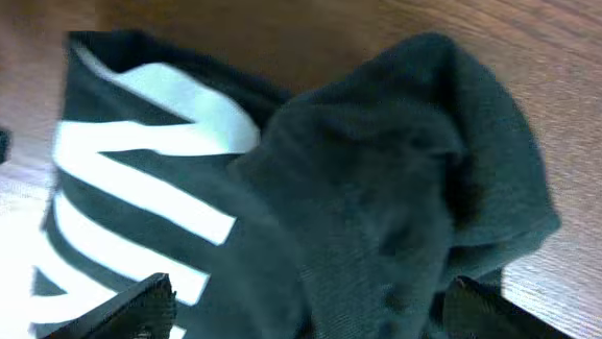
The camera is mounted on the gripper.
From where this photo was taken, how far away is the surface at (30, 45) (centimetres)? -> around 18.8 cm
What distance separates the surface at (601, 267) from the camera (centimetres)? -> around 15.6 cm
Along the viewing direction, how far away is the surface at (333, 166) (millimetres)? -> around 120 mm
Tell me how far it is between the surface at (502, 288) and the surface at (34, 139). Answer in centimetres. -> around 26.8 cm
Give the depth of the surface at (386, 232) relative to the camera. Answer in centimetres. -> around 12.2 cm
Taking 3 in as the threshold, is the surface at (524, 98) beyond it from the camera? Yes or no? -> yes
